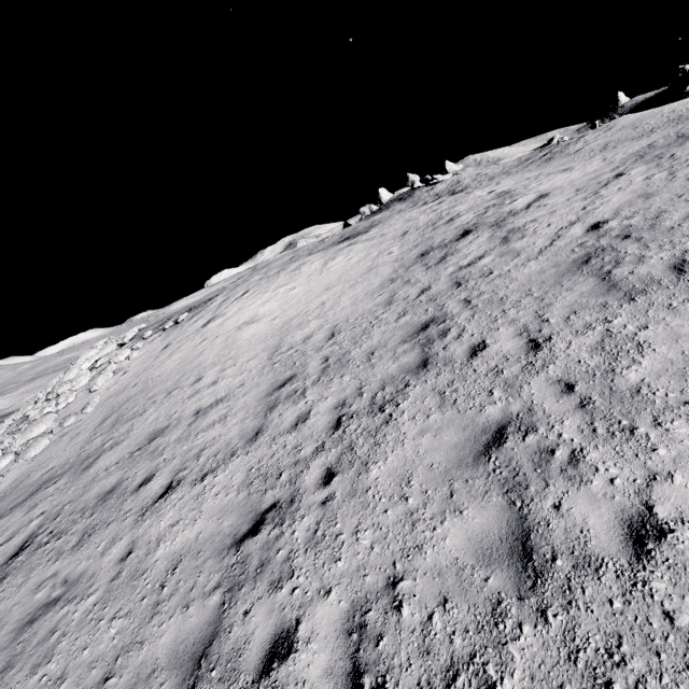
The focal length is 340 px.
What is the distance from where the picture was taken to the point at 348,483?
562 cm

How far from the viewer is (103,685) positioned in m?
4.53

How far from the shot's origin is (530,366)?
614cm

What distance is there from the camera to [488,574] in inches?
147

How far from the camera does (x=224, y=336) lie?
14.1 meters

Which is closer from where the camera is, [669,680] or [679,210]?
[669,680]

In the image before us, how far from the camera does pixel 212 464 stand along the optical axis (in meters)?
7.66

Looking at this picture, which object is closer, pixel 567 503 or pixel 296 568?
pixel 567 503

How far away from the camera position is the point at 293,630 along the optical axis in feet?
13.4

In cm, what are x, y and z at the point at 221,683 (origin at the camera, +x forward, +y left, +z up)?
(395, 141, -388)

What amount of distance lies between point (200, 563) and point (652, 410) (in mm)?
6946

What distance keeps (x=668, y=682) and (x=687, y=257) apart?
746cm

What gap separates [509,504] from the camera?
4.25 metres

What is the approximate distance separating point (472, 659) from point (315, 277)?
48.8ft

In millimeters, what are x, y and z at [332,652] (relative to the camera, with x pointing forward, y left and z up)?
(3734, 134, -3343)

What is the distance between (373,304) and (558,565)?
896 centimetres

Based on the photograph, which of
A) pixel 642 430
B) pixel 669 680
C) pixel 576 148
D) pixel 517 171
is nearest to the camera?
pixel 669 680

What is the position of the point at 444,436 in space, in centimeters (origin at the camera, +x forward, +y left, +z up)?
(559, -162, -149)

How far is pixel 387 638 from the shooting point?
11.9 ft

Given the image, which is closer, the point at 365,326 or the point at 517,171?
the point at 365,326

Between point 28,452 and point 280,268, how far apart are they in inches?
519

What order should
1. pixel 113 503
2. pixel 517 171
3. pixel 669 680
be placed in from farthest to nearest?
pixel 517 171 > pixel 113 503 > pixel 669 680

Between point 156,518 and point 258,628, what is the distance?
12.4 feet
